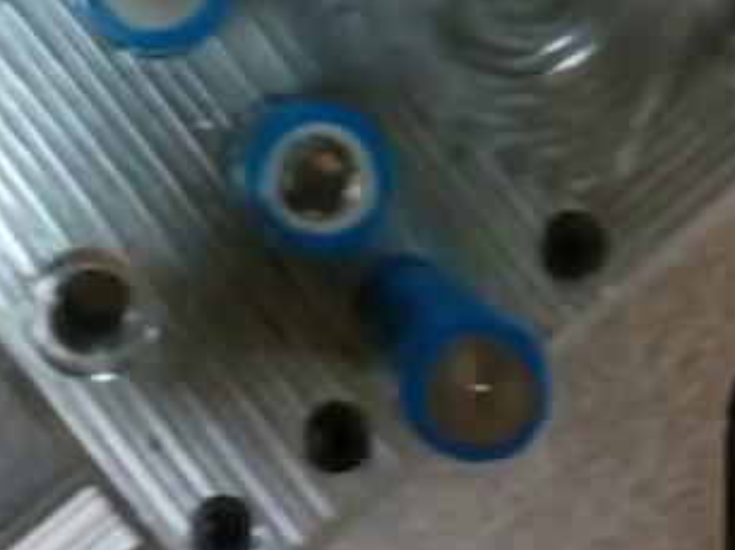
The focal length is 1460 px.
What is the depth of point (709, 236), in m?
0.282
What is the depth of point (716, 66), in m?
0.227
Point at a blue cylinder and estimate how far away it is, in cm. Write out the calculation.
Pixel: (471, 366)
Opposite edges: (409, 423), (488, 305)
Size in pixels = sqrt((488 - 409)^2 + (423 - 305)^2) = 142 px
True size: about 1.9 cm
Depth = focal length * true size / size in pixels = 1460 * 1.9 / 142 = 19.5 cm
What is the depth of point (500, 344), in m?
0.195
